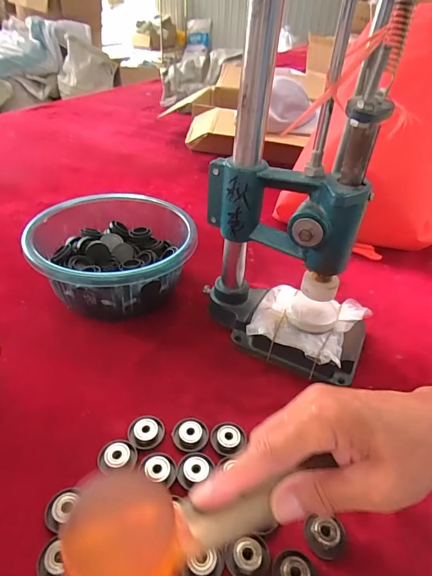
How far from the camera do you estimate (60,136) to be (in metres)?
1.060

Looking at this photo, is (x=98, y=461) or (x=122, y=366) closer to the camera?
(x=98, y=461)

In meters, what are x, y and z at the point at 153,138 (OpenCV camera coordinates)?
(-0.185, -0.445, 1.121)

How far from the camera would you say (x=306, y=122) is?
2.828ft

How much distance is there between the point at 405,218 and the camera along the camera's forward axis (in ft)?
2.049

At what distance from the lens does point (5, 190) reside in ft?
2.539

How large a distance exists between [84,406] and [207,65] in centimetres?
129.4

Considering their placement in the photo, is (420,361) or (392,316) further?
(392,316)

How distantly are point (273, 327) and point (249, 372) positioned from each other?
2.28 inches

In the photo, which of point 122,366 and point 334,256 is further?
point 122,366

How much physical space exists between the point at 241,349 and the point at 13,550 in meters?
0.281

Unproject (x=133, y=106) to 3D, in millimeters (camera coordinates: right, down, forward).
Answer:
(-311, -682, 1419)

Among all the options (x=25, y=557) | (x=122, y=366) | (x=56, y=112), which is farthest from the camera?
(x=56, y=112)

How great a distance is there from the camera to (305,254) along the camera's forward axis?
0.403 meters

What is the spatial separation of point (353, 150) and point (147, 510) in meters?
0.312

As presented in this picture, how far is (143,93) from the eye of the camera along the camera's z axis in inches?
62.25

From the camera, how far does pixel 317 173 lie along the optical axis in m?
0.354

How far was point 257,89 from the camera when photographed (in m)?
0.349

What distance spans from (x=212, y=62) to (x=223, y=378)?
1224 mm

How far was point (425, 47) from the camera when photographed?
21.41 inches

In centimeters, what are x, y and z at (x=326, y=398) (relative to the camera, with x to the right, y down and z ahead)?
(6.7, 6.7, 22.9)

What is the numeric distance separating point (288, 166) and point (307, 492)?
0.843 m

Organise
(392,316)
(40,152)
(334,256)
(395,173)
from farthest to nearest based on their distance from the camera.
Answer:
(40,152), (395,173), (392,316), (334,256)
